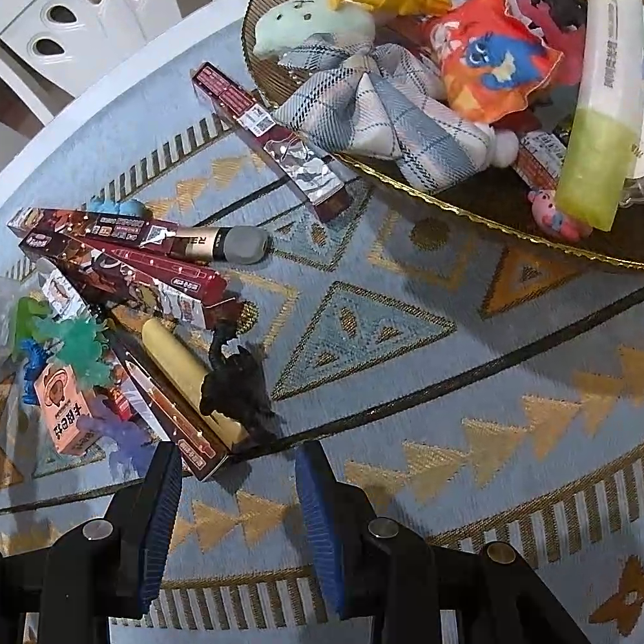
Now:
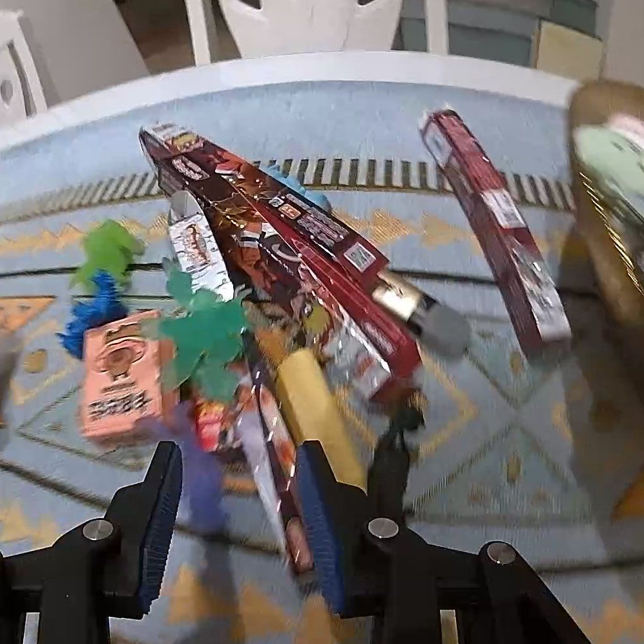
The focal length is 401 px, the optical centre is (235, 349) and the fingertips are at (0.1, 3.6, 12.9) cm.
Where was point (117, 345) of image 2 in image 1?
[51, 382]
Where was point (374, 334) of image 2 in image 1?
[182, 283]
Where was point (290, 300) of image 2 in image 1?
[129, 291]
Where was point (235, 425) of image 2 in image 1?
[124, 393]
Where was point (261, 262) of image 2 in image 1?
[101, 278]
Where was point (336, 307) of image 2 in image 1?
[150, 281]
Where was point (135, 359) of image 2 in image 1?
[63, 385]
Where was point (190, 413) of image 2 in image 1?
[106, 401]
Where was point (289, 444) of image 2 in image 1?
[162, 388]
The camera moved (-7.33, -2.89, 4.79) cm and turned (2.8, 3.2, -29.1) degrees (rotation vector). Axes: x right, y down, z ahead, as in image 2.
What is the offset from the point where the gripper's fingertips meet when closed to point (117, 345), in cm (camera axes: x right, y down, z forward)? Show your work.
Match in image 1: (51, 382)
Lens distortion: too large to triangulate
Estimated depth ~ 18.9 cm
Right of the camera ~ -5.8 cm
Down from the camera ~ -0.2 cm
Offset = (right, down, depth) - fingertips = (-5.8, -0.2, 18.9) - (0.1, 3.6, 12.9) = (-5.9, -3.8, 6.0) cm
Would closing now pinch that exact spot? no
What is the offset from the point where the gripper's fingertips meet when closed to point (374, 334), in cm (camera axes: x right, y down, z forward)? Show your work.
Match in image 1: (182, 283)
Lens distortion: small
Corrected for the turn = (182, 283) rotated by (-2.8, -3.2, 29.1) degrees = (195, 279)
Disparity in x = 195 - 374 = -179 px
Pixels from centre = 195 - 235 = -40 px
Depth = (focal length * move right - pixels from centre * move ahead) / disparity = (401 * (-7.33) - (-40) * 4.79) / (-179) = (-2939.33 - (-191.6)) / (-179) = -2747.73 / (-179) = 15.4 cm
Right of the camera ~ 5.6 cm
Down from the camera ~ -0.6 cm
Offset = (right, down, depth) - fingertips = (5.6, -0.6, 15.4) - (0.1, 3.6, 12.9) = (5.5, -4.2, 2.5) cm
Would closing now pinch that exact spot? no
